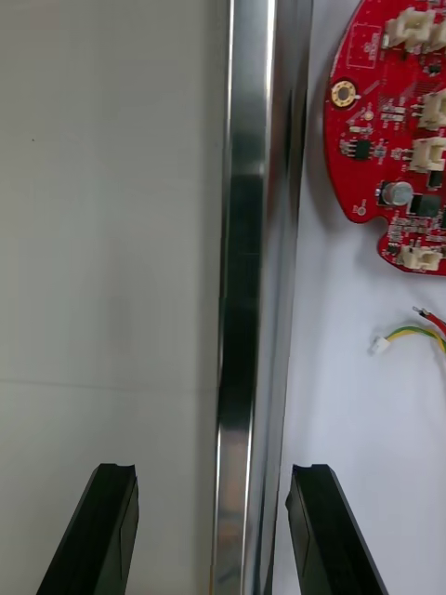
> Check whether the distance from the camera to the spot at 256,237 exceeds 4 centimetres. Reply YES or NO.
YES
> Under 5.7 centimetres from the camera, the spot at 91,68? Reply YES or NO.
NO
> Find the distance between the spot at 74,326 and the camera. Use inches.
5.5 inches, roughly.
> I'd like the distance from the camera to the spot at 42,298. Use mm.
Estimated at 136 millimetres.
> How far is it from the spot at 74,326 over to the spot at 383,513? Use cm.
Around 14.2 centimetres, point to point.
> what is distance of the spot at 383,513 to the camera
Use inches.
Roughly 5.7 inches from the viewpoint.
